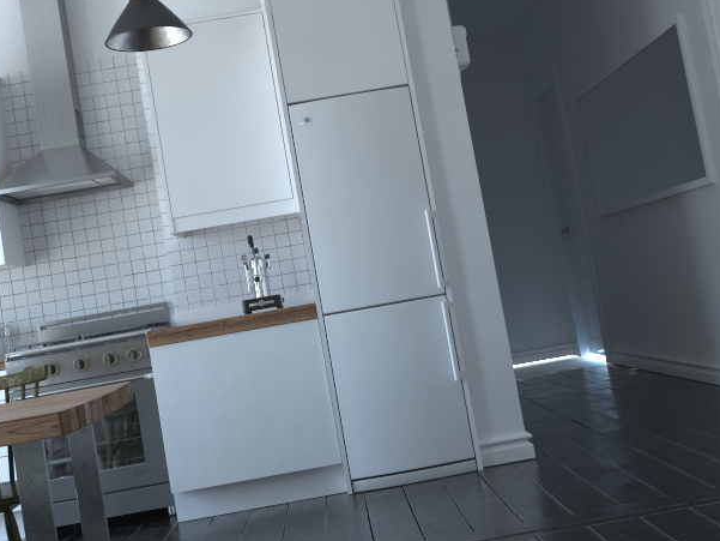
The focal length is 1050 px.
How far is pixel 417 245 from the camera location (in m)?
4.88

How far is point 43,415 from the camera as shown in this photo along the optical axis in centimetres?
270

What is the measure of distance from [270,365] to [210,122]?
4.12 ft

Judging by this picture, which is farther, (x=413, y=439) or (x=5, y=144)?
(x=5, y=144)

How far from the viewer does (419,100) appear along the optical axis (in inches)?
196

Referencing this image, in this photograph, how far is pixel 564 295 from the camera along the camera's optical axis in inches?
385

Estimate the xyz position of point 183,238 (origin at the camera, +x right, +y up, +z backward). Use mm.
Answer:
(-928, 173, -5549)

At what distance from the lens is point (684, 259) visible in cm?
646

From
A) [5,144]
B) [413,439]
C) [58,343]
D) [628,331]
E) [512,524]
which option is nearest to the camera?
[512,524]

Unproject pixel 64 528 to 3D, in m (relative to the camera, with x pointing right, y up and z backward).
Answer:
(-1.45, -1.26, -5.26)

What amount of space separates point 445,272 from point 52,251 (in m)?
2.19

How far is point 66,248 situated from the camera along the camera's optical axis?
5666 mm

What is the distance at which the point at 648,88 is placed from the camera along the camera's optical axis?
6459 millimetres

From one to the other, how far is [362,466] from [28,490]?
2.22 metres

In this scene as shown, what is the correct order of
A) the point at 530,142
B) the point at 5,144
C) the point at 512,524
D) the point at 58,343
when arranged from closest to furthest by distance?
1. the point at 512,524
2. the point at 58,343
3. the point at 5,144
4. the point at 530,142

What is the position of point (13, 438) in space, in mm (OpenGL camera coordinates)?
(-876, -422, -2691)

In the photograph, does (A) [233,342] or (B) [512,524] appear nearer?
(B) [512,524]

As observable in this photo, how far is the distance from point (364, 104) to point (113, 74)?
64.0 inches

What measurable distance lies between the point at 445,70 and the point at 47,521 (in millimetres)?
2968

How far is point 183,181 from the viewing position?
5.18m

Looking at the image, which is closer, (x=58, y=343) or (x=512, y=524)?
(x=512, y=524)

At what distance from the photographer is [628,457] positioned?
4.58 m

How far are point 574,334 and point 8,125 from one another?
563 cm
